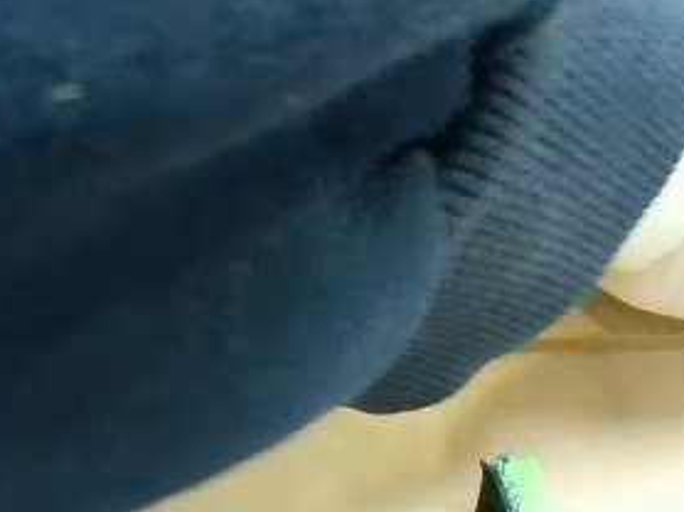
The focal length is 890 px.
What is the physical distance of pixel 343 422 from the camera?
0.305m

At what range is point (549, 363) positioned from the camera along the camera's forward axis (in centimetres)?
34.0

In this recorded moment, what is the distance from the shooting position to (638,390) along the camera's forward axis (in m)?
0.336

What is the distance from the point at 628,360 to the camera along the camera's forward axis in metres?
0.347

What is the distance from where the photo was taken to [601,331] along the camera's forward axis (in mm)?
357

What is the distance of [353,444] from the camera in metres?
0.299
